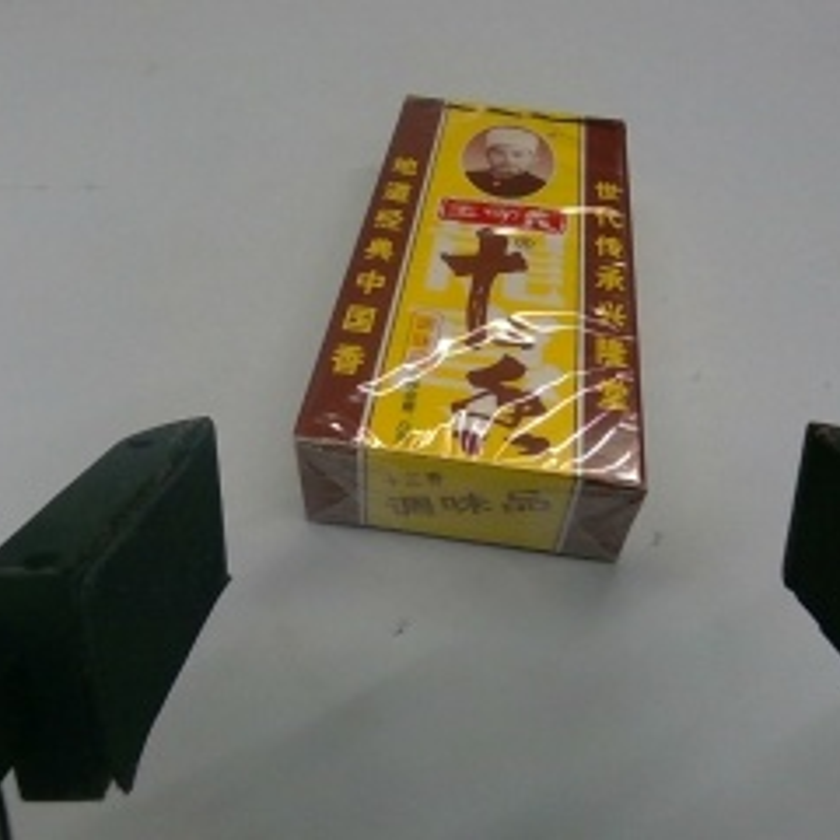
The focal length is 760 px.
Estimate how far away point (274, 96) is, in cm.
24.5
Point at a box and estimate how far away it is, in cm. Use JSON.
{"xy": [470, 421], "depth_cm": 13.0}
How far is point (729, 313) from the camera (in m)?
0.19
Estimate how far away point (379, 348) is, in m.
0.14
